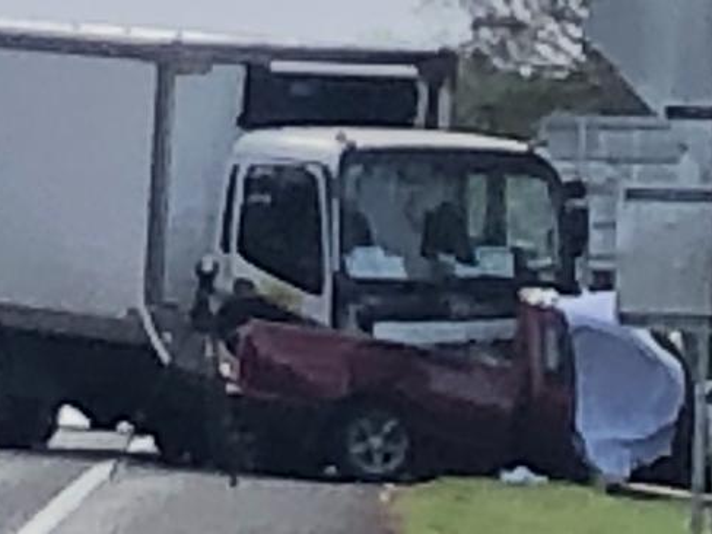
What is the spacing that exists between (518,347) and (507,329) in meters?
0.64

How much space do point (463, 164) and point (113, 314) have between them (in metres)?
2.83

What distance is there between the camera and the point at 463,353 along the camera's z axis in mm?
26556

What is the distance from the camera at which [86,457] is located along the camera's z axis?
1095 inches

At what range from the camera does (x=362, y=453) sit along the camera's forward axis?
2630 cm

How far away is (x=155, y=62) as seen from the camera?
90.1 feet

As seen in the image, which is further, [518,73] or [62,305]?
[518,73]

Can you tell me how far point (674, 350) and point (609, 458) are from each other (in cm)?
96

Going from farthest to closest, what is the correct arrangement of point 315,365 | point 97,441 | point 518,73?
point 518,73, point 97,441, point 315,365

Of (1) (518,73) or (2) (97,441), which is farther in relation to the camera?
(1) (518,73)

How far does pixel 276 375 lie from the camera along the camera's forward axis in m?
26.3

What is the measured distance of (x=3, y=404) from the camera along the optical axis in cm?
2887

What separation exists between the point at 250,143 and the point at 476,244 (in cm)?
182

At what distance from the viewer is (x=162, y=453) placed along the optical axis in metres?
28.5

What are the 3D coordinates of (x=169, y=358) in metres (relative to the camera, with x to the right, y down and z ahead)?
(-1.36, 0.67, 27.09)

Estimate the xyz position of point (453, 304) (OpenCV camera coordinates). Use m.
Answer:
(0.70, 0.27, 26.70)

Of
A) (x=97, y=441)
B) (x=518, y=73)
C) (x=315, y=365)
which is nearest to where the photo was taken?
(x=315, y=365)

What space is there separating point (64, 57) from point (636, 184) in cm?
1480

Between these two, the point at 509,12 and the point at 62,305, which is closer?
the point at 62,305

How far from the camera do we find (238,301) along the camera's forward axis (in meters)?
26.8

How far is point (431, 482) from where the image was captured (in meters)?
25.8

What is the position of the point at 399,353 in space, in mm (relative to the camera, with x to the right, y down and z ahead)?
(306, 617, 26279)

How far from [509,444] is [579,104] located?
29114mm
